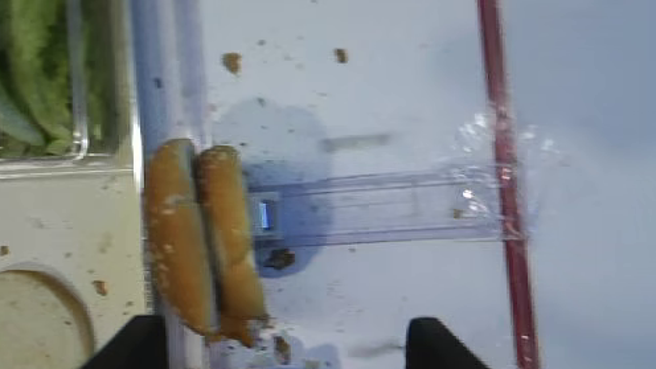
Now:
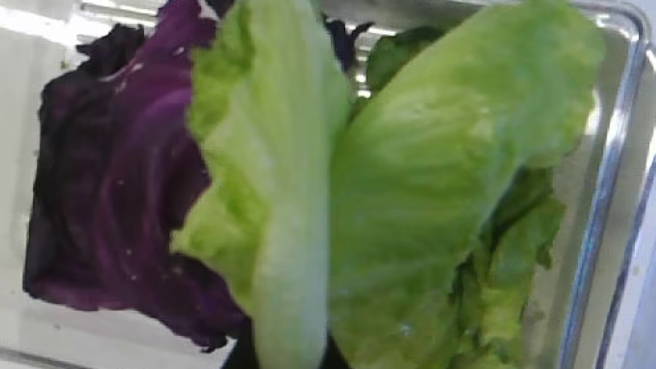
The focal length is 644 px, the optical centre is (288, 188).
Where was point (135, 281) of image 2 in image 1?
out of view
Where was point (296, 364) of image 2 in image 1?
moved
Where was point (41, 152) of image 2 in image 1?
out of view
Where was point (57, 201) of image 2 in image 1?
out of view
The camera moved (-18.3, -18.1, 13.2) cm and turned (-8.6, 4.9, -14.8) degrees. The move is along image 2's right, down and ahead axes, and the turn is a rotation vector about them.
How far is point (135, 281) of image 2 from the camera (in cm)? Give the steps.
Match in image 1: out of view, so can't triangulate
Depth by eye ~ 20.6 cm
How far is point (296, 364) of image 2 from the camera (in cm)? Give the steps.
Match in image 1: it moved, so can't triangulate
Depth by eye ~ 9.4 cm
